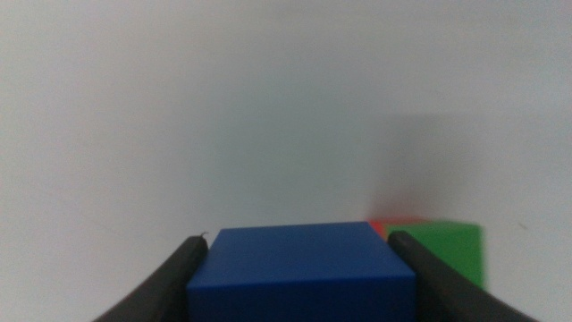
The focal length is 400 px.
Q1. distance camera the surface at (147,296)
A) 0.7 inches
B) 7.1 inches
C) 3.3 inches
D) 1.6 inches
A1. C

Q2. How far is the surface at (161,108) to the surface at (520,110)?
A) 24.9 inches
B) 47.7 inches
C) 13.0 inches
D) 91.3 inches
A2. C

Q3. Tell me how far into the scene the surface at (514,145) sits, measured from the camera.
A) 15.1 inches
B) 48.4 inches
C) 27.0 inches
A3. A

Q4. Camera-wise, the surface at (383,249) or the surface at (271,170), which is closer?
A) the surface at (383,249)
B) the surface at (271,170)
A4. A

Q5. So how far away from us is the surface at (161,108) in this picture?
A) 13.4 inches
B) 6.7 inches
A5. A

